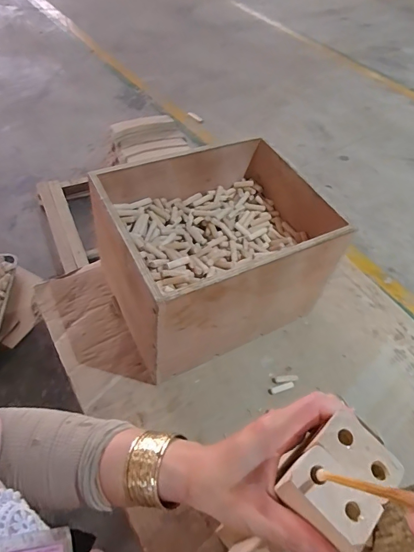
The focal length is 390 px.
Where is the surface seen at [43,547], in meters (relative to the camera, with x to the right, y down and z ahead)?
(-0.109, 0.179, 0.277)

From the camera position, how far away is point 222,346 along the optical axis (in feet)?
2.198

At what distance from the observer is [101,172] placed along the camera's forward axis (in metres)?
0.602

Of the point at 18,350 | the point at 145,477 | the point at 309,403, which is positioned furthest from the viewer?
the point at 18,350

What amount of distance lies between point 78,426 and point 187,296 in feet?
0.599

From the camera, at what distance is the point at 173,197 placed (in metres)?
0.704

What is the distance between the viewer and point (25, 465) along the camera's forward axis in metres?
0.349

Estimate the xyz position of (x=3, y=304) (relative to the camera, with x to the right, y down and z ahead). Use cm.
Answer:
(-78.7, 10.5, 154.1)

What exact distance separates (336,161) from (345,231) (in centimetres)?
228.7

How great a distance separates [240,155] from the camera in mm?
694

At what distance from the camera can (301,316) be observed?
755 millimetres

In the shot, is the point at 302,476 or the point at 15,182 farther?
the point at 15,182

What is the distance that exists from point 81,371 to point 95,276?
19.4 cm

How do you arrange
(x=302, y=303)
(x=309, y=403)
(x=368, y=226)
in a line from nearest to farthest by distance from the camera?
(x=309, y=403)
(x=302, y=303)
(x=368, y=226)

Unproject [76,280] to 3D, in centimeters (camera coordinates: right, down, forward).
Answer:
(-25.4, 0.6, 76.7)

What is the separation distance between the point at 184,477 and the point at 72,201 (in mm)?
2133

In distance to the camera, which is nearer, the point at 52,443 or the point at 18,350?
the point at 52,443

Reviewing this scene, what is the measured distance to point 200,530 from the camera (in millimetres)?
537

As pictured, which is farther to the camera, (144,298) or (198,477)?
(144,298)

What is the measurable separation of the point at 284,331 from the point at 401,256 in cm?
158.2

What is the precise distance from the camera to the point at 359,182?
2.284 metres

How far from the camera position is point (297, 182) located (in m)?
0.655

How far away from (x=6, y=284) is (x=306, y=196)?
137.6cm
